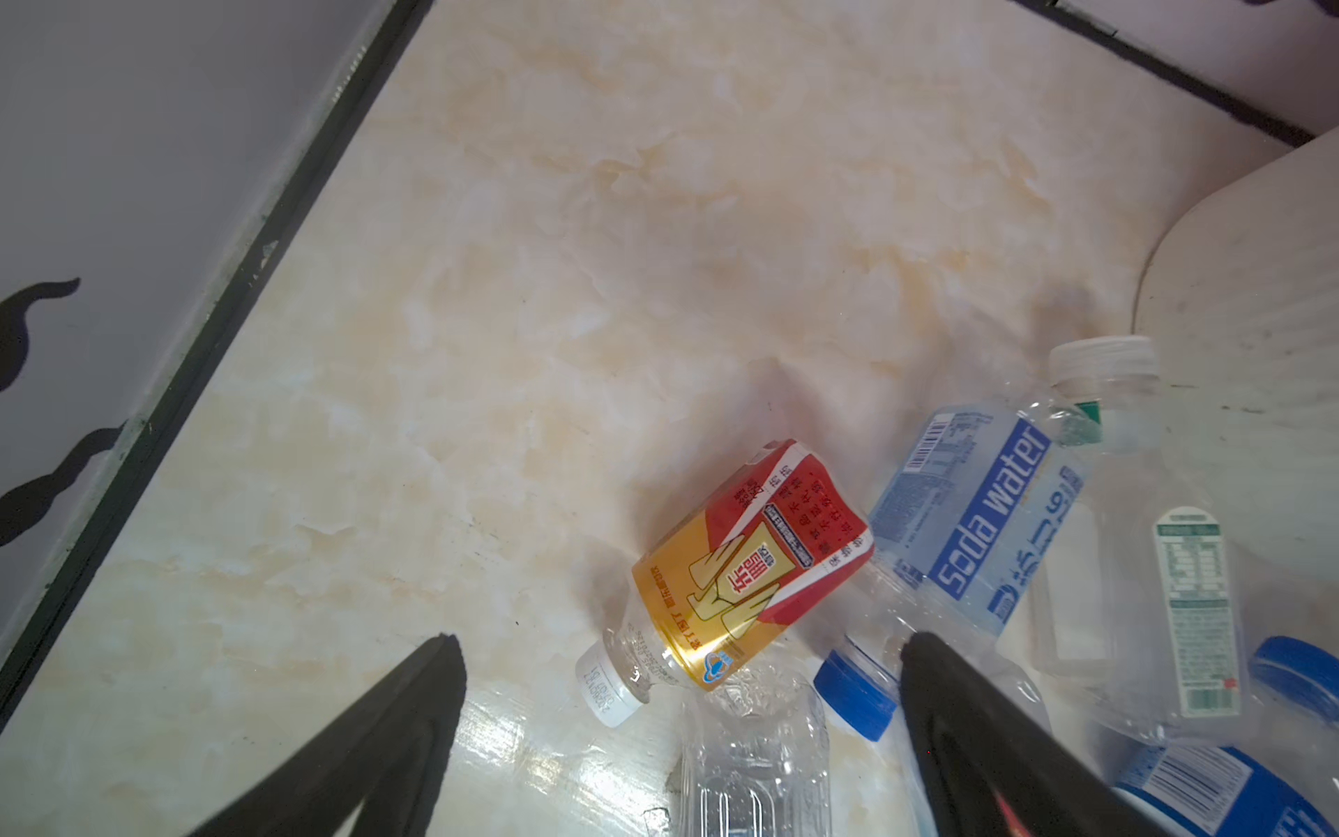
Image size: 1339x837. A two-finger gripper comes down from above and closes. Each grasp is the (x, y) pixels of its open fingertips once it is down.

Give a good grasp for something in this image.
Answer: [[655, 509], [767, 662]]

